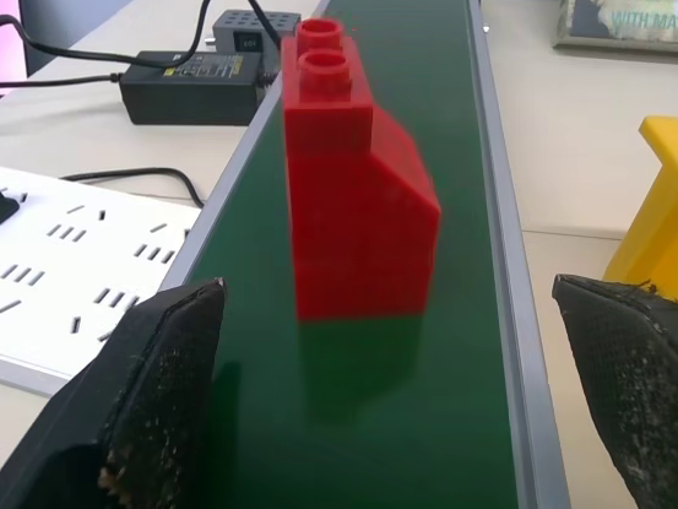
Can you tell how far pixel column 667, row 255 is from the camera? 17.1 centimeters
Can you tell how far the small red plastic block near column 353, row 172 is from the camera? 9.5 centimeters
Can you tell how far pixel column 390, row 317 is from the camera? 12.1 centimeters
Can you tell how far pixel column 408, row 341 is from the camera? 11.6 centimeters
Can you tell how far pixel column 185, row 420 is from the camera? 7.6 centimeters
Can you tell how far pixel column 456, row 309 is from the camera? 12.4 centimeters
